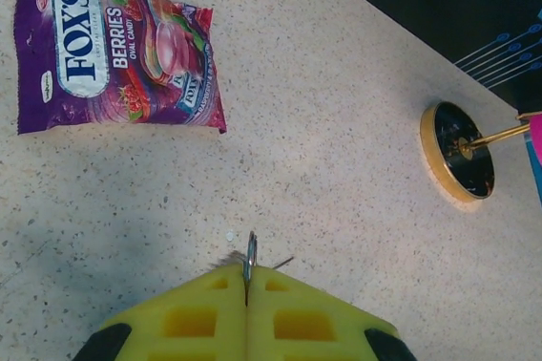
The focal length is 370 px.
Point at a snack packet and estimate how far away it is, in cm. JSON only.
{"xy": [110, 54], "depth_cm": 27.8}
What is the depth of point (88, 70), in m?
0.268
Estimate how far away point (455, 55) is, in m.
0.669
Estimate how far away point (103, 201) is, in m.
0.271
